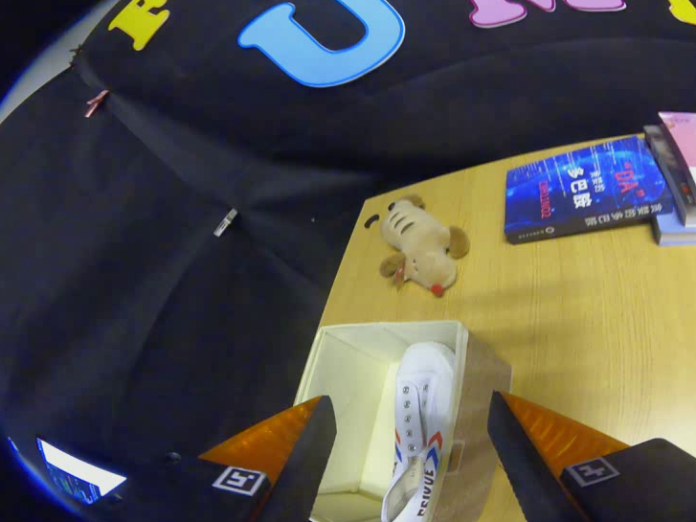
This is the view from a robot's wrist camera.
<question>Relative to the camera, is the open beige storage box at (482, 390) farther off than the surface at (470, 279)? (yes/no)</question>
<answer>no</answer>
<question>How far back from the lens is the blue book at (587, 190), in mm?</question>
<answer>350</answer>
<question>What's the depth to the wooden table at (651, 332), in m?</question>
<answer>0.225</answer>
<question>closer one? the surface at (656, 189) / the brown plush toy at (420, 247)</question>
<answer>surface at (656, 189)</answer>
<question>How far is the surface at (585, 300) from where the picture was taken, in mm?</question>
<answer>316</answer>
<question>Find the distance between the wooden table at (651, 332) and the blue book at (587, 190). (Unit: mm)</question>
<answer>253</answer>
